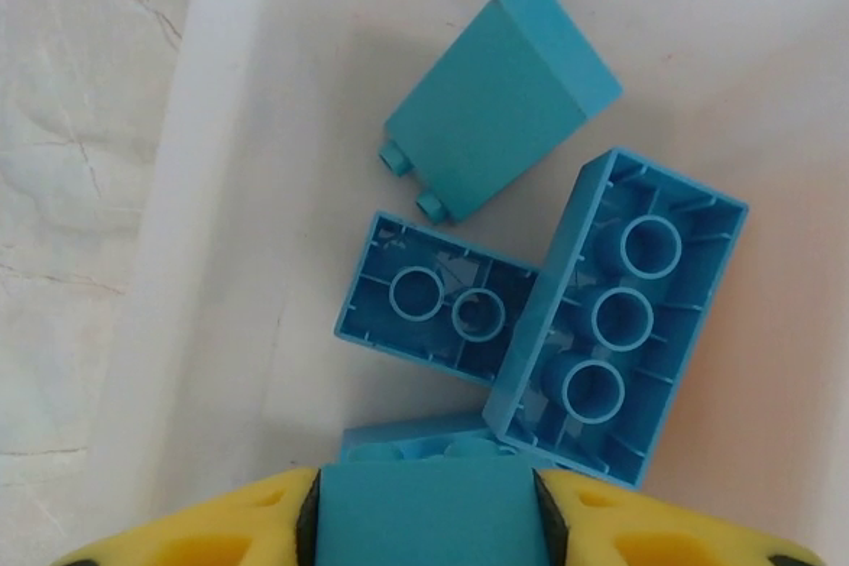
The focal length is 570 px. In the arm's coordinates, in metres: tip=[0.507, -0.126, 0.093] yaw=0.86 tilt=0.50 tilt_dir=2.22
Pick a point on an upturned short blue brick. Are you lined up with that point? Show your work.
Upturned short blue brick: pixel (434, 306)
Going straight down, the gripper lands at: (430, 500)
Error right in the image ≈ 0.007 m
Error up in the image ≈ 0.032 m
Image right, in the arm's axes = (cos(yaw), sin(yaw)) = (cos(0.86), sin(0.86)) = (0.652, 0.758)
Image up, in the arm's axes = (-sin(yaw), cos(yaw)) = (-0.758, 0.652)
Move = error right · image right + error up · image up = 0.007 · (0.652, 0.758) + 0.032 · (-0.758, 0.652) = (-0.020, 0.026) m
Target = tip + move = (0.507, -0.126) + (-0.020, 0.026) = (0.487, -0.100) m
Distance to move = √((-0.020)² + 0.026²) = 0.033 m
Lined up (within 0.02 m)? 0.033 ≥ 0.02, so no
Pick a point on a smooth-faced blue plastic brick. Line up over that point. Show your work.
Smooth-faced blue plastic brick: pixel (427, 546)
Going straight down, the gripper lands at: (430, 500)
Error right in the image ≈ -0.002 m
Error up in the image ≈ 0.001 m
Image right, in the arm's axes = (cos(yaw), sin(yaw)) = (cos(0.86), sin(0.86)) = (0.652, 0.758)
Image up, in the arm's axes = (-sin(yaw), cos(yaw)) = (-0.758, 0.652)
Move = error right · image right + error up · image up = -0.002 · (0.652, 0.758) + 0.001 · (-0.758, 0.652) = (-0.002, -0.001) m
Target = tip + move = (0.507, -0.126) + (-0.002, -0.001) = (0.505, -0.127) m
Distance to move = √((-0.002)² + (-0.001)²) = 0.002 m
Lined up already (within 0.02 m)? 0.002 < 0.02, so yes
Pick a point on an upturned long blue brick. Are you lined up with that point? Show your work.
Upturned long blue brick: pixel (616, 320)
Going straight down, the gripper lands at: (430, 500)
Error right in the image ≈ 0.043 m
Error up in the image ≈ 0.028 m
Image right, in the arm's axes = (cos(yaw), sin(yaw)) = (cos(0.86), sin(0.86)) = (0.652, 0.758)
Image up, in the arm's axes = (-sin(yaw), cos(yaw)) = (-0.758, 0.652)
Move = error right · image right + error up · image up = 0.043 · (0.652, 0.758) + 0.028 · (-0.758, 0.652) = (0.007, 0.051) m
Target = tip + move = (0.507, -0.126) + (0.007, 0.051) = (0.514, -0.075) m
Distance to move = √(0.007² + 0.051²) = 0.051 m
Lined up (within 0.02 m)? 0.051 ≥ 0.02, so no
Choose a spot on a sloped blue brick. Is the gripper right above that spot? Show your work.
Sloped blue brick: pixel (499, 96)
Going straight down, the gripper lands at: (430, 500)
Error right in the image ≈ 0.019 m
Error up in the image ≈ 0.076 m
Image right, in the arm's axes = (cos(yaw), sin(yaw)) = (cos(0.86), sin(0.86)) = (0.652, 0.758)
Image up, in the arm's axes = (-sin(yaw), cos(yaw)) = (-0.758, 0.652)
Move = error right · image right + error up · image up = 0.019 · (0.652, 0.758) + 0.076 · (-0.758, 0.652) = (-0.045, 0.064) m
Target = tip + move = (0.507, -0.126) + (-0.045, 0.064) = (0.462, -0.062) m
Distance to move = √((-0.045)² + 0.064²) = 0.078 m
Lined up (within 0.02 m)? 0.078 ≥ 0.02, so no
